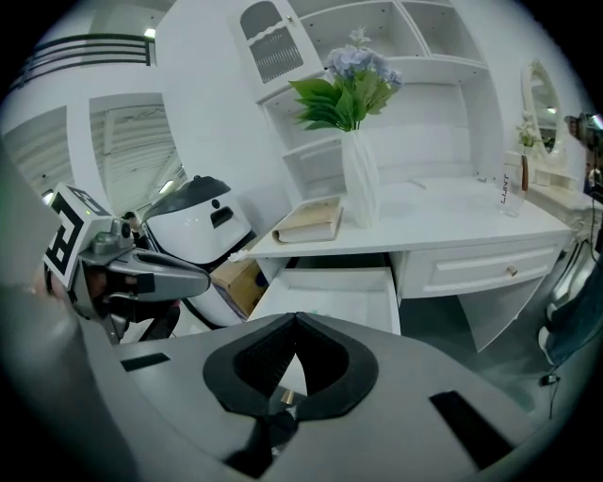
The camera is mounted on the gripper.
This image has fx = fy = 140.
Q1. What's the camera's distance to the spot at pixel (233, 276)?
A1. roughly 467 millimeters

Q2. the spot at pixel (244, 274) vs the spot at pixel (385, 313), which is further away
A2. the spot at pixel (244, 274)

Q3. checking depth order, the spot at pixel (291, 196) or the spot at pixel (349, 281) nearer the camera?
A3. the spot at pixel (349, 281)

Q4. Estimate how far from the lens the spot at pixel (247, 268) is.
A4. roughly 503 millimeters

Q5. If I'm looking through this camera, how far away is the spot at pixel (415, 242)?
A5. roughly 219 millimeters

Q6. Straight-line distance, the spot at pixel (291, 196) to the spot at pixel (385, 313)?
A6. roughly 579 millimeters

